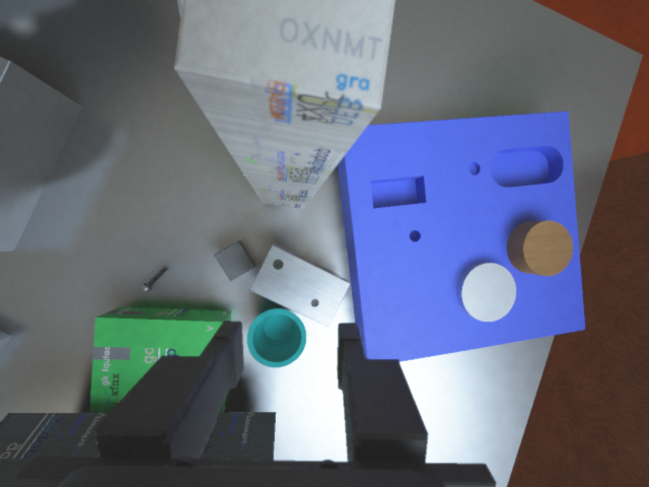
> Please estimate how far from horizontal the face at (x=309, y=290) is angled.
Roughly 0°.
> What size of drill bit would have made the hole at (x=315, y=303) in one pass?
Roughly 0.6 centimetres.
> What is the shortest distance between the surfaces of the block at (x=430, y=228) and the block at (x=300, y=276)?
Roughly 1.1 centimetres.
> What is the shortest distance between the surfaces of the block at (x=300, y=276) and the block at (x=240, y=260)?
Roughly 0.5 centimetres.
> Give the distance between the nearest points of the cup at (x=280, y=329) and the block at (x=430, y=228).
Roughly 4.7 centimetres.
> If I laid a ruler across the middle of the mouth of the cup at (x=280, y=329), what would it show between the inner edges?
Roughly 3.7 centimetres.
